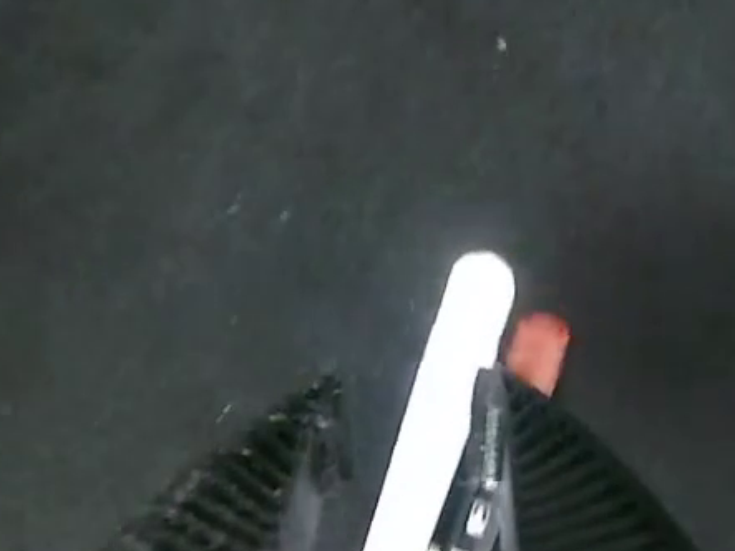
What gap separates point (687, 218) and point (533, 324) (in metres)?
0.03

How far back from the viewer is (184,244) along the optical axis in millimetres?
133

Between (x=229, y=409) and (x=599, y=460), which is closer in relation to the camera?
(x=599, y=460)

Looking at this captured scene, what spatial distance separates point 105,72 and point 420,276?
0.198 ft

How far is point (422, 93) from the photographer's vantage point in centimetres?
12.0

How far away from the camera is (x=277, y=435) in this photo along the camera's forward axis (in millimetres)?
114

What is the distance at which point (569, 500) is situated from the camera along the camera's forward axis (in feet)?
0.32

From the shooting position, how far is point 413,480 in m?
0.15

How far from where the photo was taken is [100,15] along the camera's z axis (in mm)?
119

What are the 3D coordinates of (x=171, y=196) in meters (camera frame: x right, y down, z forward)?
(-0.033, -0.013, 0.130)

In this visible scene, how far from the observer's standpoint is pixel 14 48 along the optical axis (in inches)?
4.81

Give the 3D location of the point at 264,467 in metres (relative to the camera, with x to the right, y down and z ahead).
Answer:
(-0.014, 0.027, 0.106)

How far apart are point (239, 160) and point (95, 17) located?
0.097ft

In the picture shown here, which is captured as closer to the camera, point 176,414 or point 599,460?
point 599,460

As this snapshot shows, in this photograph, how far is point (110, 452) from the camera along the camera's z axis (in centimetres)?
15.2

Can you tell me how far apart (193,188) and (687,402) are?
0.320 ft

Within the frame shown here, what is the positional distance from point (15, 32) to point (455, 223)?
7.5cm

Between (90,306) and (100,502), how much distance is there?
0.04 m

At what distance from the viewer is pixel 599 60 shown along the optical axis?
0.382 ft

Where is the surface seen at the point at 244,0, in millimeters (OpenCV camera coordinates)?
(-18, -41, 117)
